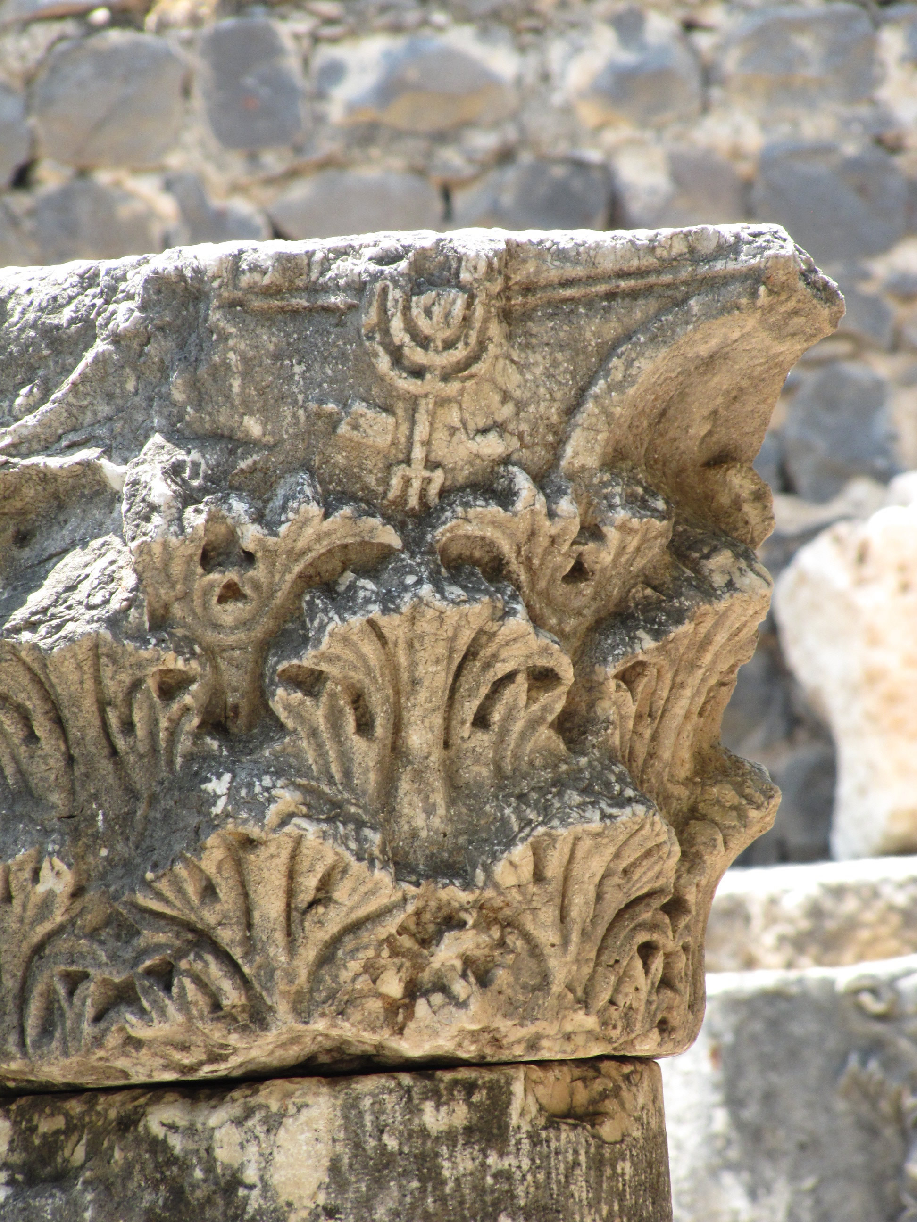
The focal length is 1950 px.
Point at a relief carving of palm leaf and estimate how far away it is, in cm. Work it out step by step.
Position in the image: (270, 912)
Opposite edges: (133, 902), (403, 902)
Span in pixels = 403 − 133 = 270 px
Physical span ≈ 21.3 cm
Depth = focal length × physical span ÷ span in pixels = 1950 × 21.3 ÷ 270 = 153.8 cm
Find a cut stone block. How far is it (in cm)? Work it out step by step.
Position in the image: (420, 82)
Opposite edges: (318, 82), (513, 82)
Span in pixels = 513 − 318 = 195 px
Physical span ≈ 30.5 cm
Depth = focal length × physical span ÷ span in pixels = 1950 × 30.5 ÷ 195 = 305.0 cm
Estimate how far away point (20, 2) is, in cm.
306.1
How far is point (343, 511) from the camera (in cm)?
155.2
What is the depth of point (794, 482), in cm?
303.0
